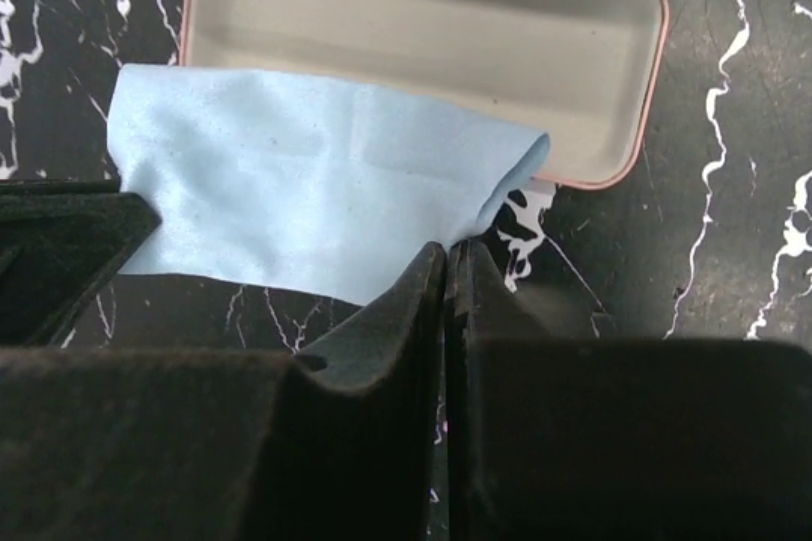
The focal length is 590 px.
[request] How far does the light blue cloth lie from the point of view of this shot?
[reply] The depth is 0.173 m.
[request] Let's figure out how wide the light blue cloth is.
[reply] Close to 0.061 m.
